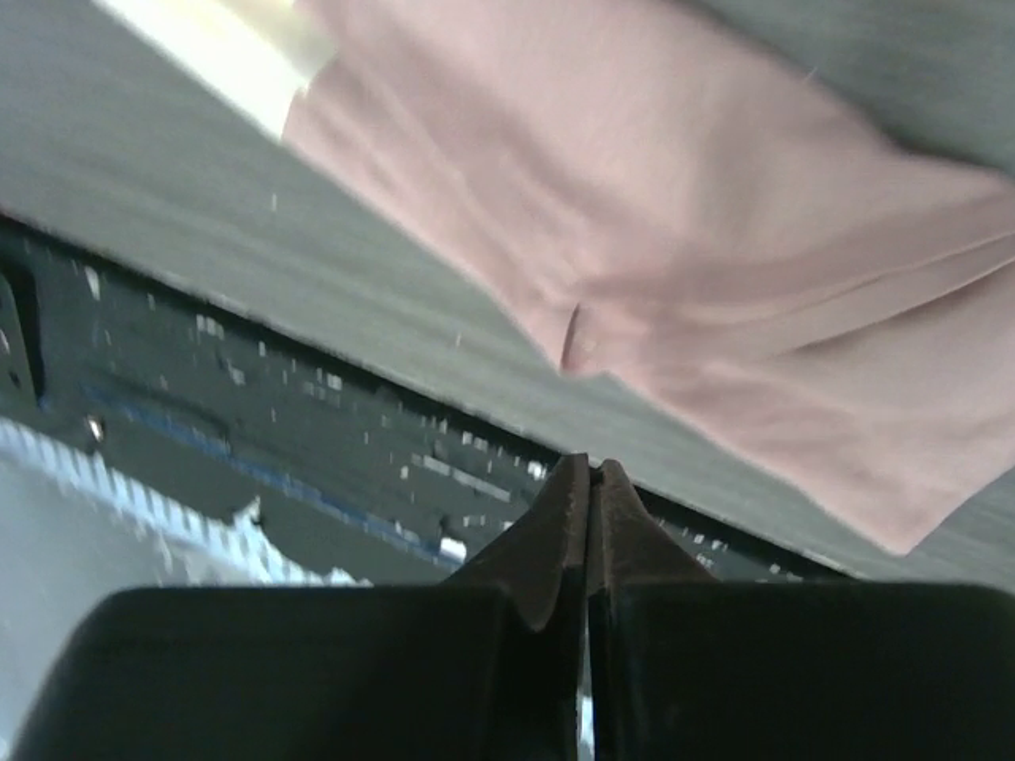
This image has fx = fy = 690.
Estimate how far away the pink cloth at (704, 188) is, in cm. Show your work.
Actual size: about 9.0 cm
Edges: (604, 371), (776, 59)
Size in the image = sqrt((776 - 604)^2 + (371 - 59)^2) = 356 px
Depth = focal length * actual size / size in the image = 690 * 9.0 / 356 = 17.4 cm
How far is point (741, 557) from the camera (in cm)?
22.6
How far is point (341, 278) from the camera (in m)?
0.23
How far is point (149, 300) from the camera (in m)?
0.27
